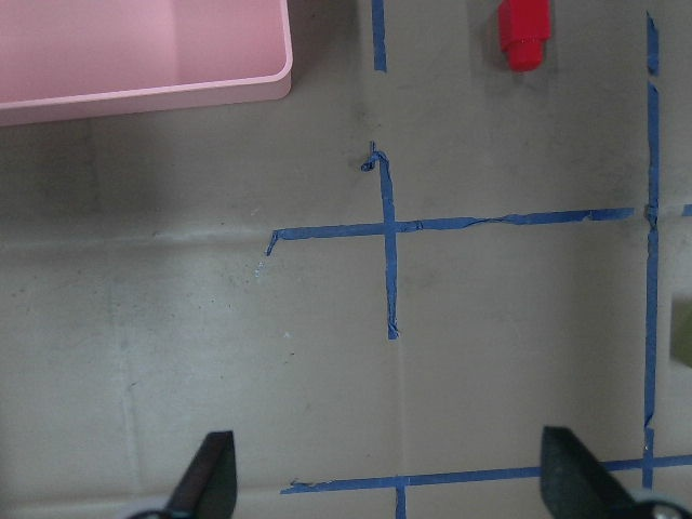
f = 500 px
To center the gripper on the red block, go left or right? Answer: Right.
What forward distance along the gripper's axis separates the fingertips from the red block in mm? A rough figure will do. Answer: 265 mm.
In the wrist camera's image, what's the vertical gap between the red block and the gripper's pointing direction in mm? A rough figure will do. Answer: Up 221 mm.
